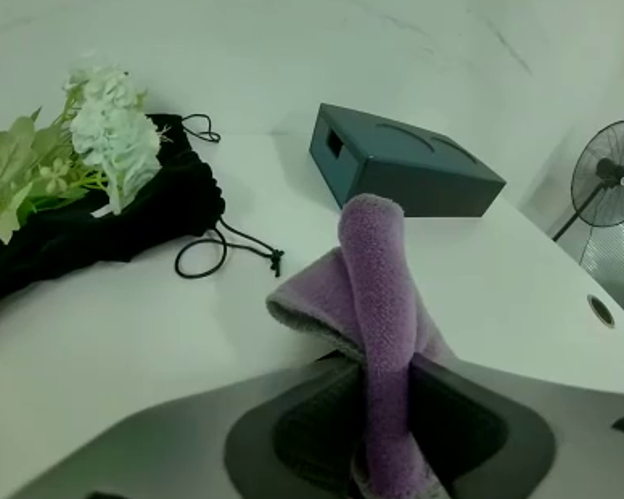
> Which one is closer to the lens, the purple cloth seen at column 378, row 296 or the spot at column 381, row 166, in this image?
the purple cloth seen at column 378, row 296
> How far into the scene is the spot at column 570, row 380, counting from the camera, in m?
0.128 m
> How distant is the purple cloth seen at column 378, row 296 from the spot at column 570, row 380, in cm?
23.1 cm
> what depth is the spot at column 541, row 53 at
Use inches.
14.4 in
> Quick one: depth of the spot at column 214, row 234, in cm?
19.1 cm
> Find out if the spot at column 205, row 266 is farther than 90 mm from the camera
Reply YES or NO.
YES
